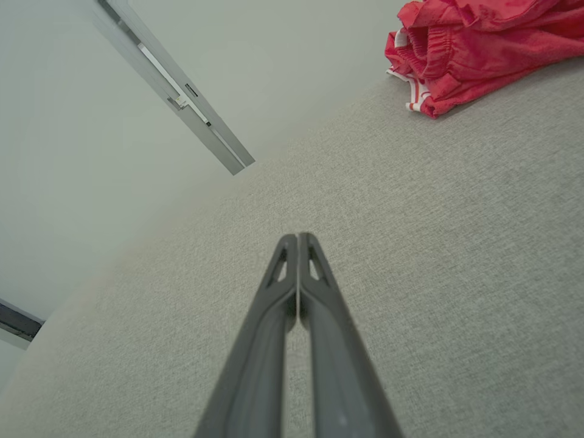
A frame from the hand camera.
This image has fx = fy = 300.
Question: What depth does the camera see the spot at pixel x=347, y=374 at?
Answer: 5.8 cm

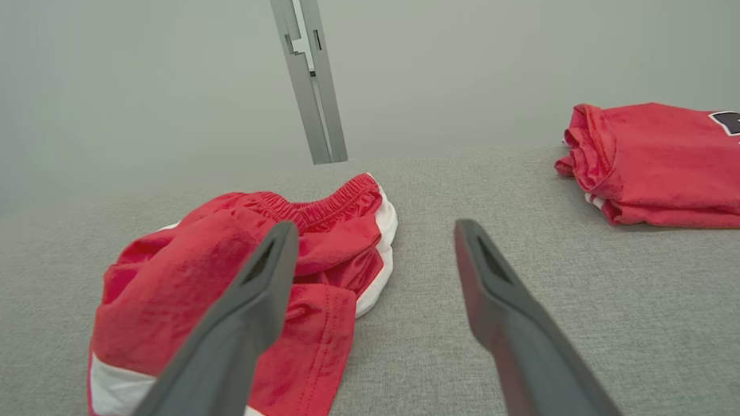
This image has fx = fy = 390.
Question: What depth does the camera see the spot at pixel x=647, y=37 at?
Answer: 66.9 cm

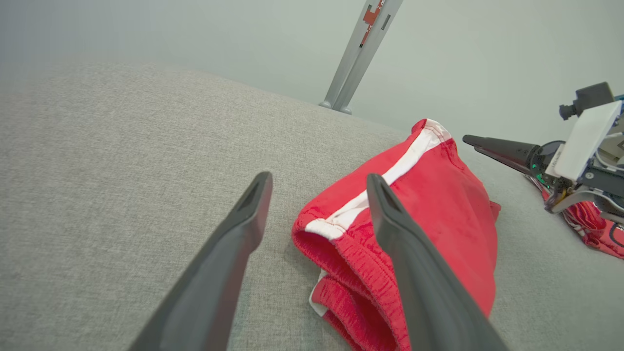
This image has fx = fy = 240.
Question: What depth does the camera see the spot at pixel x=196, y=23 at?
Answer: 53.9 cm

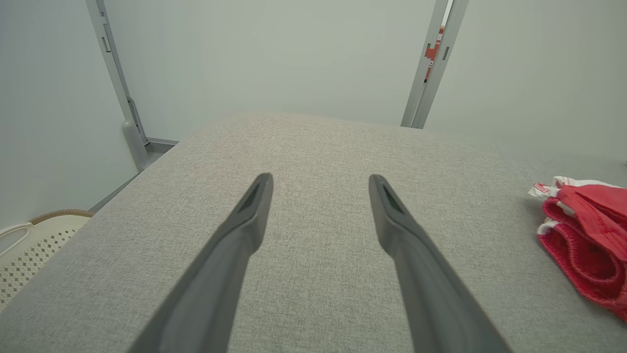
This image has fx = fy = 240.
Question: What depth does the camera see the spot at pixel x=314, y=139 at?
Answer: 39.5 cm

